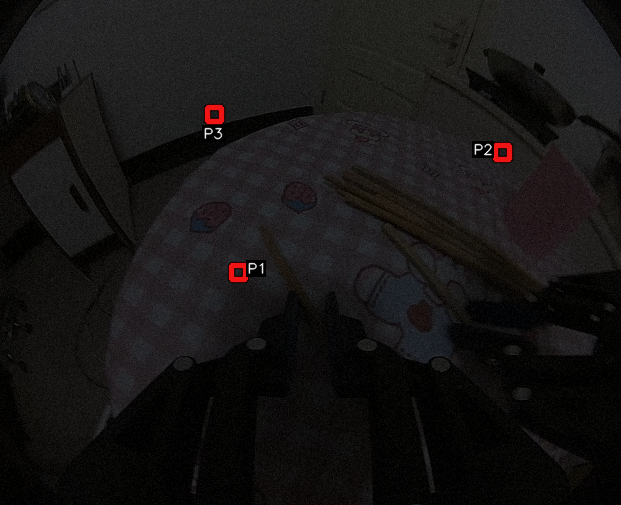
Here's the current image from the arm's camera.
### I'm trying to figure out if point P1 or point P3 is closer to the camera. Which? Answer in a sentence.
Between point P1 and point P3, the lens is nearest to point P1.

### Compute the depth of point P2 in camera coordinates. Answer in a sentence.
The distance between the lens and point P2 is 14.5in.

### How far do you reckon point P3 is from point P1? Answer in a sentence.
In the real scene, point P3 and point P1 are separated by 55.8in, point to point.

